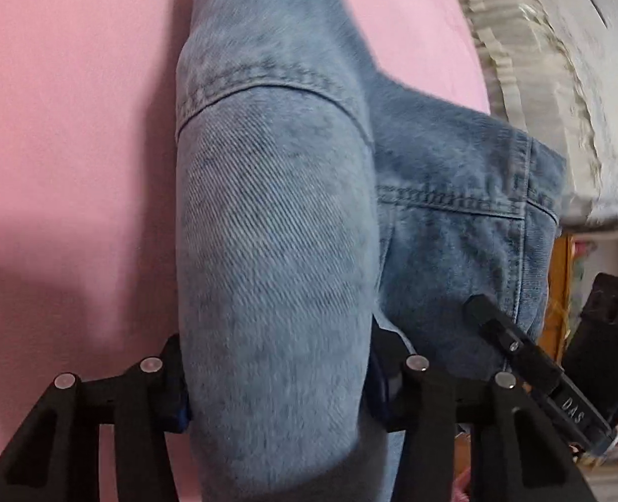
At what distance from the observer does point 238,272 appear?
7.8cm

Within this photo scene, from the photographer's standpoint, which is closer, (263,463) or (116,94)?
(263,463)

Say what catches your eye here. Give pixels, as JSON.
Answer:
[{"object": "cream ruffled cover", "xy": [560, 70]}, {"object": "pink bed sheet", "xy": [33, 115]}]

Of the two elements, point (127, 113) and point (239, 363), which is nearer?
point (239, 363)

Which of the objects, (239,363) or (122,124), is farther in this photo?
(122,124)

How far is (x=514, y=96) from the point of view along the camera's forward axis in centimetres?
96.2

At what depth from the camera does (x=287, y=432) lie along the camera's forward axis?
2.90 inches

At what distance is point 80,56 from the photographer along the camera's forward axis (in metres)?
0.09

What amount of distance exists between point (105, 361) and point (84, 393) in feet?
0.14

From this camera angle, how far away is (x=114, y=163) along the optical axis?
111 millimetres

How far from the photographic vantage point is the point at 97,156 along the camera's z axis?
10.5cm

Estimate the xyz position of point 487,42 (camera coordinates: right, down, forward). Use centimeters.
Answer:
(83.6, -91.7, 99.2)

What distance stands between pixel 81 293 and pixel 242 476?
0.311 ft

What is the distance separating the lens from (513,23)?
2.878ft

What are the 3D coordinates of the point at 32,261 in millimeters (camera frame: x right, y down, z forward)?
(-110, 7, 88)

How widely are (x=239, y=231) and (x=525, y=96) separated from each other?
1.41 meters

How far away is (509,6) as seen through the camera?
86.3cm

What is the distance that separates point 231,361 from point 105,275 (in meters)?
0.08
